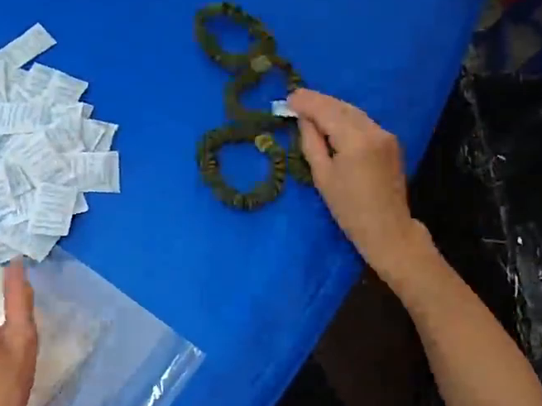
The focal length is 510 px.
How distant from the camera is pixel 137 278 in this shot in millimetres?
377

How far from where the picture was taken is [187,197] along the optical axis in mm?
402

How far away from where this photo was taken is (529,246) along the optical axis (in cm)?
92.1

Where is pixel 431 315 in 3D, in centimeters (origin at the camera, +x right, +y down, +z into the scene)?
(13.1, 8.0, 38.2)

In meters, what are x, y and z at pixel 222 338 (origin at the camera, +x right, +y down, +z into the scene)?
(-0.034, 0.101, 0.372)

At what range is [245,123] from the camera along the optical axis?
1.387 ft

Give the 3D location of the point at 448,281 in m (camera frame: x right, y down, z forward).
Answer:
(0.144, 0.054, 0.382)

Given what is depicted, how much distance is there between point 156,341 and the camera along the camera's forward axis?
14.27 inches

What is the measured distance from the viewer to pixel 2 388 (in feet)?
0.80

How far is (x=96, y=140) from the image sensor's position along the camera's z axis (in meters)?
0.40

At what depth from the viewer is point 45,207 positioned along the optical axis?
0.37m

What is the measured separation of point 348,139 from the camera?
379mm

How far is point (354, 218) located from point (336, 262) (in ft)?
0.15
